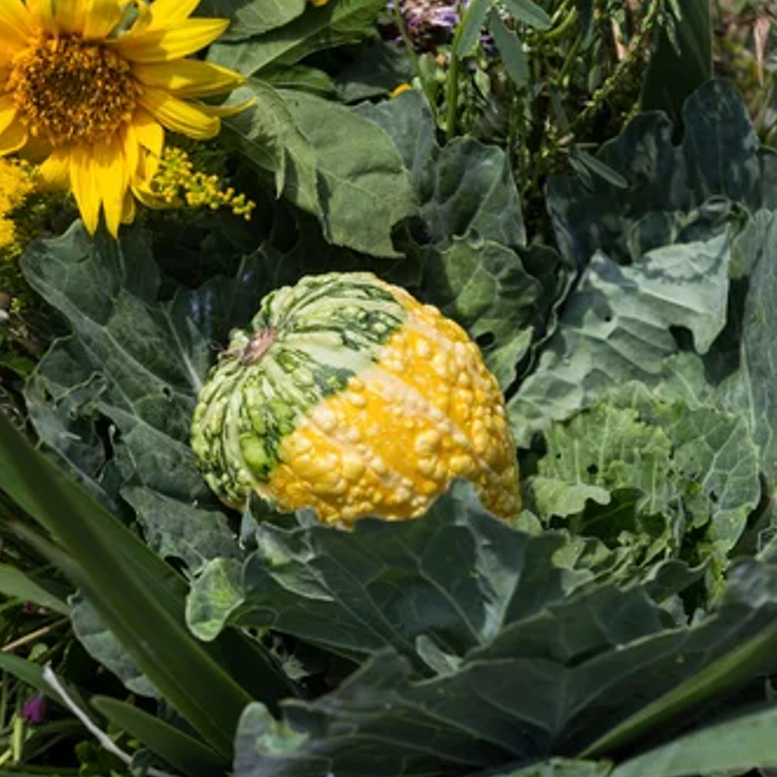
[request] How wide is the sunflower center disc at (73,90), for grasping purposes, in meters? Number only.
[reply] 0.046
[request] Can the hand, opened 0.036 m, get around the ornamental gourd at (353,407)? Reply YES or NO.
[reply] NO
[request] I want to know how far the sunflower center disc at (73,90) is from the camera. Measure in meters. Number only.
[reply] 0.776
